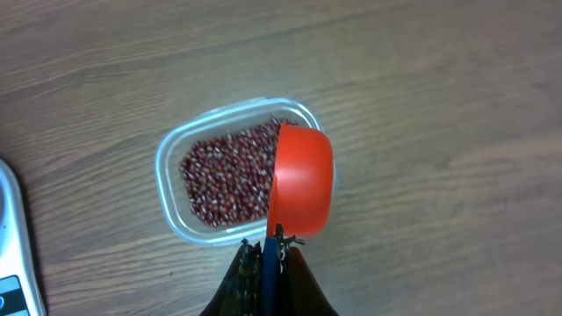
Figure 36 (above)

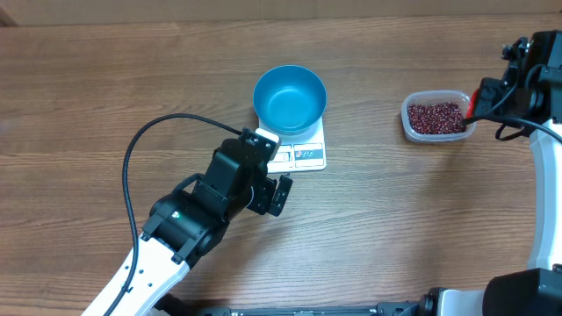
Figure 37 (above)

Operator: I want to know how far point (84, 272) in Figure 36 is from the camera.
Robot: 31.9 cm
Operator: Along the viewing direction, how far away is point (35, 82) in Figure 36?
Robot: 35.0 cm
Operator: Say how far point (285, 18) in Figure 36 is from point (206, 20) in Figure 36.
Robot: 9.9 cm
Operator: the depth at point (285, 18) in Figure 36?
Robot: 35.3 cm
